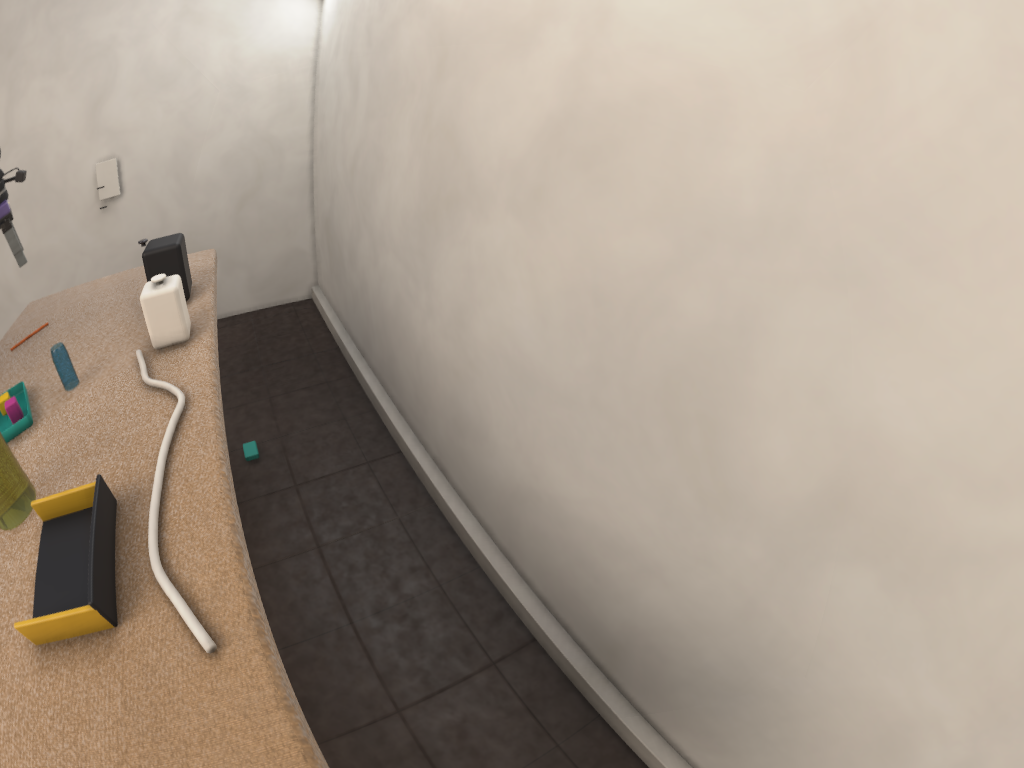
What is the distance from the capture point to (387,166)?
4.203ft

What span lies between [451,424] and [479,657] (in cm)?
70.4

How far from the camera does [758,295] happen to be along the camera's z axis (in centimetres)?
46.0

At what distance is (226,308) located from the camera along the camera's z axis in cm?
238.0

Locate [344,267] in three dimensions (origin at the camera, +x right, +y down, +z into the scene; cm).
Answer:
(-83.6, -58.1, 200.1)

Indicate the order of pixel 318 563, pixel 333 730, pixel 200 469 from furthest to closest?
1. pixel 318 563
2. pixel 333 730
3. pixel 200 469

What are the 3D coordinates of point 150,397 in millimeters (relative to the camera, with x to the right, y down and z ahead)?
(-640, 24, 581)

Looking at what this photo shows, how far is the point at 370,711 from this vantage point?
0.859 metres

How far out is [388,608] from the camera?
44.46 inches

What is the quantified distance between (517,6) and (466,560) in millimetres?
1484

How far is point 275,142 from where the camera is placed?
202.5 centimetres

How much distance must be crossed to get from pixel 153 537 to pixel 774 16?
3.134 ft

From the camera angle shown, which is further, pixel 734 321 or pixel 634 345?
pixel 634 345

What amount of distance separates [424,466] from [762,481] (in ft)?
3.964

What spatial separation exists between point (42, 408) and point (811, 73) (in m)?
1.319

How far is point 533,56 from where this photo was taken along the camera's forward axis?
0.635 metres

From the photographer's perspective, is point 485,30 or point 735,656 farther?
point 485,30

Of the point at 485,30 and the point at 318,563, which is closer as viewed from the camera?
the point at 485,30

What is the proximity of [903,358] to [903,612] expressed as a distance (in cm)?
33.1

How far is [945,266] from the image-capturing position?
0.261 m

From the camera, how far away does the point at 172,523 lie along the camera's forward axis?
1.336 ft

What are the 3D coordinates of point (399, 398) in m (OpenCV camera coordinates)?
(-0.453, 0.058, 1.704)

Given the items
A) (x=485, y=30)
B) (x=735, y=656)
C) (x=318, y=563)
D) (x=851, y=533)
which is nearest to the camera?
(x=851, y=533)
